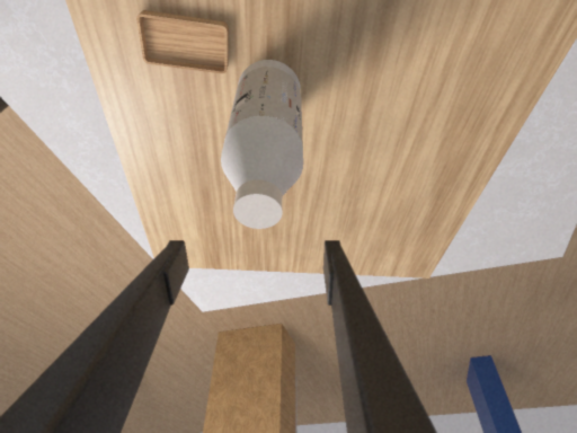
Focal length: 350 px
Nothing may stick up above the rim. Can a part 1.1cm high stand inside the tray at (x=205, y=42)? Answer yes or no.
no
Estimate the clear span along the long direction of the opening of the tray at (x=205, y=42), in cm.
6.6cm
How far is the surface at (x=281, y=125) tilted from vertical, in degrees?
0°
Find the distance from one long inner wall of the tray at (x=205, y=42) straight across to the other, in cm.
3.5cm
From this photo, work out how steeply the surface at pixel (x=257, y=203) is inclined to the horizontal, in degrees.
0°
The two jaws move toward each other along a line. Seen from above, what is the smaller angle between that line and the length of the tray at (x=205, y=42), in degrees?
8°
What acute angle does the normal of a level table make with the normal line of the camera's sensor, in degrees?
46°
